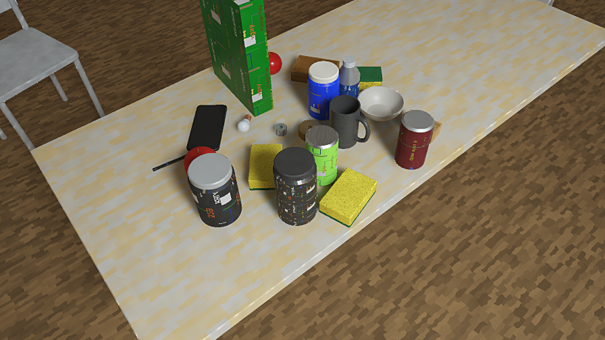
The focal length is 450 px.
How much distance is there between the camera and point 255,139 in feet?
3.450

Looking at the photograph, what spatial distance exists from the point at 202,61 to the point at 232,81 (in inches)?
71.22

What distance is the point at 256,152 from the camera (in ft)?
3.213

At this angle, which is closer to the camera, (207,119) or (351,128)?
(351,128)

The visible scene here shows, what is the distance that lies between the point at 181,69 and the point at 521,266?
2141 mm

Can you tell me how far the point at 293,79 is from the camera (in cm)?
118.9

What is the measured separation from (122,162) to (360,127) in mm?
552

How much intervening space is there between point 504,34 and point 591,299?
44.12 inches

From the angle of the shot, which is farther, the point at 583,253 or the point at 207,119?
the point at 583,253

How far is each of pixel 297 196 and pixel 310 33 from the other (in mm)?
699

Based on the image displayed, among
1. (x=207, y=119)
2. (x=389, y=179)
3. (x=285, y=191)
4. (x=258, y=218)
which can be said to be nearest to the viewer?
(x=285, y=191)

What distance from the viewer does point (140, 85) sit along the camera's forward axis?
8.768 ft

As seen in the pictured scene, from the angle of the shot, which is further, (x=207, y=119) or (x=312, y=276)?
(x=312, y=276)

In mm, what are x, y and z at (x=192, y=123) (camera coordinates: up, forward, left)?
(111, 1081, 264)

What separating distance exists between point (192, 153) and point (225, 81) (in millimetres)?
311

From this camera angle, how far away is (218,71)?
1.182 m

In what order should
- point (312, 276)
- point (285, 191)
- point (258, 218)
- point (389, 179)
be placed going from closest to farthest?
1. point (285, 191)
2. point (258, 218)
3. point (389, 179)
4. point (312, 276)

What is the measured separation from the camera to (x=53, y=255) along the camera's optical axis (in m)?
1.920

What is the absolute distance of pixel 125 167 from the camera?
3.290 feet

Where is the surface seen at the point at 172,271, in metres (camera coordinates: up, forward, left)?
(-0.188, 0.830, 0.240)

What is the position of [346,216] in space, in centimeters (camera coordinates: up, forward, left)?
(-9.0, 86.2, -8.5)

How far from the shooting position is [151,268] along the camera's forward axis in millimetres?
836

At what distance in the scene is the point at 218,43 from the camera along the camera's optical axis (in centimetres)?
108.2
